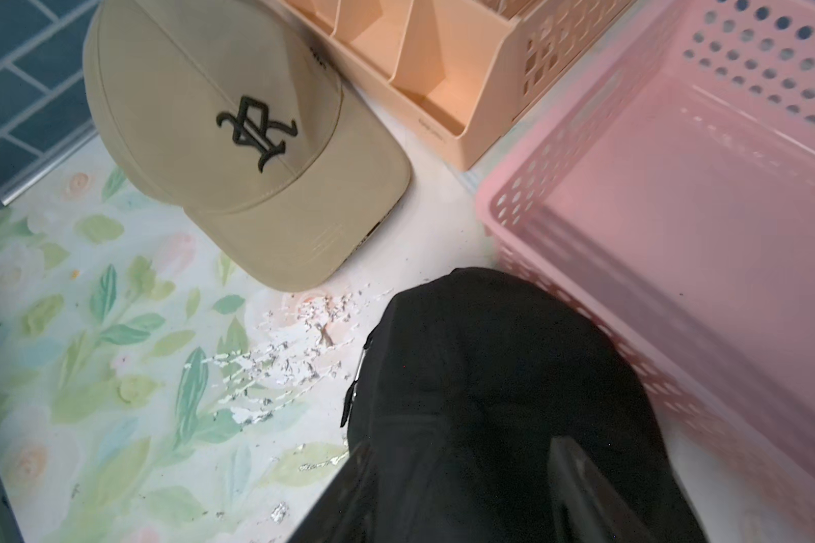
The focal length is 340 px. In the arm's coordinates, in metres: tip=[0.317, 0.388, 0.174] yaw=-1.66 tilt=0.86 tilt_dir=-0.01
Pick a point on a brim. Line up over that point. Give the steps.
Brim: at (290, 239)
Going straight down, the gripper lands at: (478, 428)
Error right in the picture ≈ -0.149 m
Error up in the picture ≈ 0.128 m
Picture right, in the arm's axes = (cos(yaw), sin(yaw)) = (cos(-1.66), sin(-1.66)) = (-0.089, -0.996)
Picture up, in the arm's axes = (-sin(yaw), cos(yaw)) = (0.996, -0.089)
Move = error right × picture right + error up × picture up = -0.149 × (-0.089, -0.996) + 0.128 × (0.996, -0.089) = (0.141, 0.137) m
New position = tip + move = (0.317, 0.388) + (0.141, 0.137) = (0.458, 0.525) m
Length of the move = √(0.141² + 0.137²) = 0.197 m
Lined up already (within 0.02 m)? 0.197 ≥ 0.02, so no
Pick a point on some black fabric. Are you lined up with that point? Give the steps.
Black fabric: at (490, 371)
Going straight down, the gripper lands at: (478, 428)
Error right in the picture ≈ 0.010 m
Error up in the picture ≈ 0.026 m
Picture right, in the arm's axes = (cos(yaw), sin(yaw)) = (cos(-1.66), sin(-1.66)) = (-0.089, -0.996)
Picture up, in the arm's axes = (-sin(yaw), cos(yaw)) = (0.996, -0.089)
Move = error right × picture right + error up × picture up = 0.010 × (-0.089, -0.996) + 0.026 × (0.996, -0.089) = (0.025, -0.012) m
New position = tip + move = (0.317, 0.388) + (0.025, -0.012) = (0.342, 0.376) m
Length of the move = √(0.025² + (-0.012)²) = 0.028 m
Lined up (within 0.02 m)? 0.028 ≥ 0.02, so no
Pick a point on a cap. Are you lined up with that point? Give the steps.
Cap: at (235, 129)
Going straight down, the gripper lands at: (478, 428)
Error right in the picture ≈ -0.168 m
Error up in the picture ≈ 0.184 m
Picture right, in the arm's axes = (cos(yaw), sin(yaw)) = (cos(-1.66), sin(-1.66)) = (-0.089, -0.996)
Picture up, in the arm's axes = (-sin(yaw), cos(yaw)) = (0.996, -0.089)
Move = error right × picture right + error up × picture up = -0.168 × (-0.089, -0.996) + 0.184 × (0.996, -0.089) = (0.198, 0.151) m
New position = tip + move = (0.317, 0.388) + (0.198, 0.151) = (0.515, 0.539) m
Length of the move = √(0.198² + 0.151²) = 0.249 m
Lined up (within 0.02 m)? 0.249 ≥ 0.02, so no
